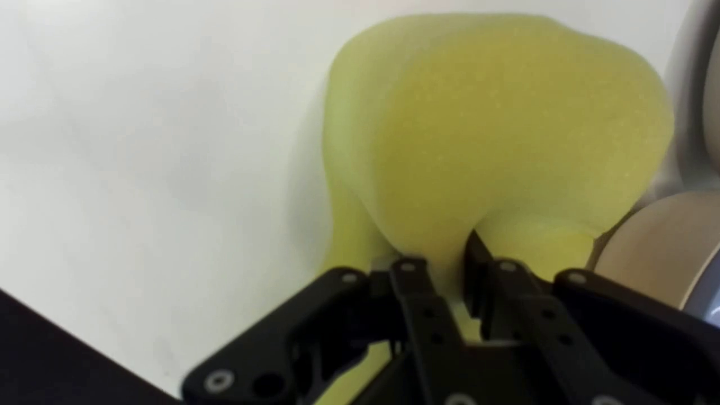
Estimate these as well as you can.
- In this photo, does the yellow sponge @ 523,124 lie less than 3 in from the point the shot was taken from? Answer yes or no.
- No
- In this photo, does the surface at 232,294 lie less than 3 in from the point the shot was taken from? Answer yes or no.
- No
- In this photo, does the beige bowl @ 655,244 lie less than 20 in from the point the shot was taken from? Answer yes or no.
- Yes
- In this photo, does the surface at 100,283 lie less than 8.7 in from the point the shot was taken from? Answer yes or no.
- Yes
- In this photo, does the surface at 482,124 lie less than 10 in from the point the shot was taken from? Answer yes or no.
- Yes
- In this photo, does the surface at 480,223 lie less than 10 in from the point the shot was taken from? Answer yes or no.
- Yes
